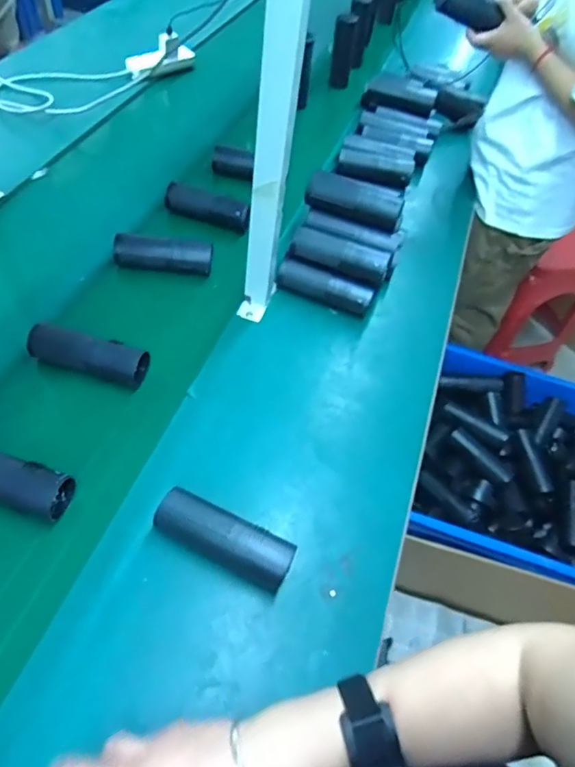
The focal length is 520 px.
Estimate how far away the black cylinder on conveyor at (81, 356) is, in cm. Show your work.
Opposite edges: (27, 337), (147, 373)
True size ≈ 17.8 cm
Size in the image = √((147 - 27)² + (373 - 337)²) = 125 px
Distance from the camera = focal length · true size / size in the image = 520 · 17.8 / 125 = 74.0 cm
